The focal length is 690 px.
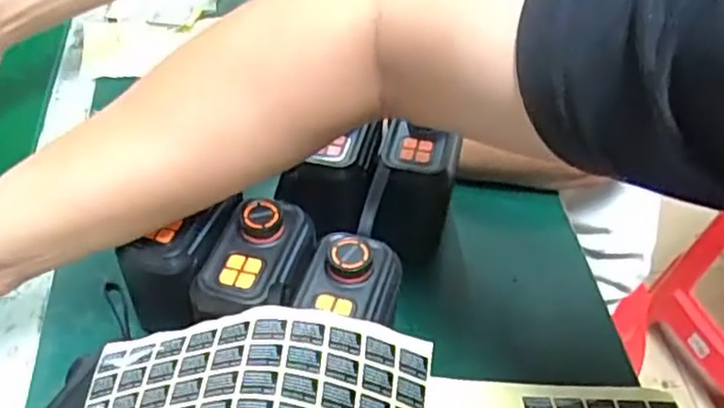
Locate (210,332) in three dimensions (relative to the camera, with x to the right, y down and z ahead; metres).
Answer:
(-0.082, 0.070, 0.364)

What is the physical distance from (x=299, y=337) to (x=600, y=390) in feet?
0.696

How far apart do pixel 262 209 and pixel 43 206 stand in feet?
0.398

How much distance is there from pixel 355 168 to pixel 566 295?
271 millimetres

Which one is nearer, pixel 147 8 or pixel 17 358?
pixel 17 358

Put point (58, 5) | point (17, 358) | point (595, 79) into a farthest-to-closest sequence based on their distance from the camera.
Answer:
1. point (58, 5)
2. point (17, 358)
3. point (595, 79)

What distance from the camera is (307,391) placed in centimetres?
32.6

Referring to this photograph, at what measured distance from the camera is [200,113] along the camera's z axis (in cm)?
35.3

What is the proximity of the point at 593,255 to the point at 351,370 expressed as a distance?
17.22 inches

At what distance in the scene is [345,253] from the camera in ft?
1.271

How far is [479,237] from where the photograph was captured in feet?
1.968

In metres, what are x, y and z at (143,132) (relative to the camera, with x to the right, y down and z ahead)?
(-0.114, -0.037, 0.355)

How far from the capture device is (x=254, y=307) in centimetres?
36.7

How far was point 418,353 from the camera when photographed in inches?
14.58

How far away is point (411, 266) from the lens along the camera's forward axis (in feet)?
1.707

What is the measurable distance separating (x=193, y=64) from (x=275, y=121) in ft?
0.163

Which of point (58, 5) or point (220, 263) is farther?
point (58, 5)

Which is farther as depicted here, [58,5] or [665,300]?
[665,300]

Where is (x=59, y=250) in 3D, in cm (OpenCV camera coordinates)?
(-16.5, 2.5, 36.4)

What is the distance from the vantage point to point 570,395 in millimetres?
441

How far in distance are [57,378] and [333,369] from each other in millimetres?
207

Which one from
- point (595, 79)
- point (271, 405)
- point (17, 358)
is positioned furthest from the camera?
point (17, 358)

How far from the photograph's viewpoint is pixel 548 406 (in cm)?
42.8
